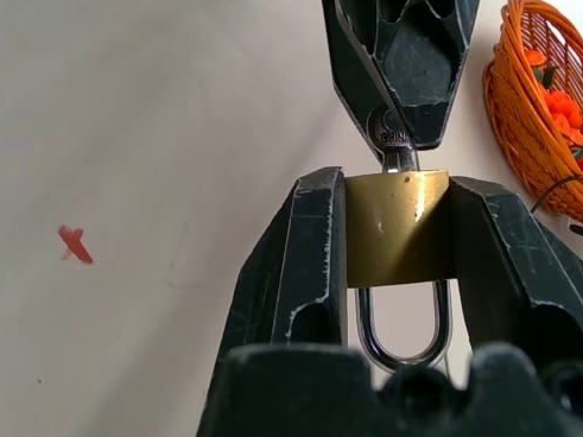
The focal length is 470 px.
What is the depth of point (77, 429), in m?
0.150
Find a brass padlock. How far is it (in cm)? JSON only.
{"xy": [397, 211], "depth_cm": 9.4}
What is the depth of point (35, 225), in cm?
16.1
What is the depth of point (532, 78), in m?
0.396
